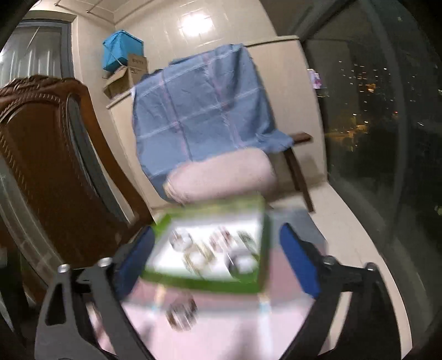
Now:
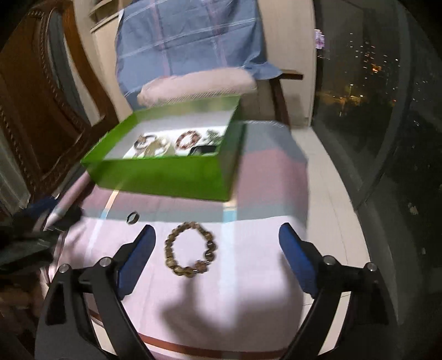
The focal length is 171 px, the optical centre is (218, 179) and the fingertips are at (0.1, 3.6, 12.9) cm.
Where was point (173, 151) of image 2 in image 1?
[212, 258]
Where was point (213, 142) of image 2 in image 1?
[246, 246]
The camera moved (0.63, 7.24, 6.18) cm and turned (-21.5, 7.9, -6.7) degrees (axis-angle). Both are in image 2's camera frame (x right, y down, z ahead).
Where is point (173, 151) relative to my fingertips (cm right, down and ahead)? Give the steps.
In image 1: (212, 258)
Lens distortion: too large to triangulate
Depth by eye ≈ 28.6 cm
Right of the camera ≈ -7.9 cm
Down from the camera ≈ -4.9 cm
From the fingertips = (right, down, depth) - fingertips = (-7.9, -4.9, 28.6) - (0.1, 3.6, 12.9) = (-8.0, -8.5, 15.7) cm
Would the fingertips close on that exact spot? no
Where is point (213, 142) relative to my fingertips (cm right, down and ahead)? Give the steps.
In image 1: (246, 246)
Lens distortion: too large to triangulate
Depth by eye ≈ 31.8 cm
Right of the camera ≈ -1.1 cm
Down from the camera ≈ -7.1 cm
From the fingertips = (right, down, depth) - fingertips = (-1.1, -7.1, 31.8) - (0.1, 3.6, 12.9) = (-1.2, -10.7, 18.9) cm
Would the fingertips close on that exact spot? no
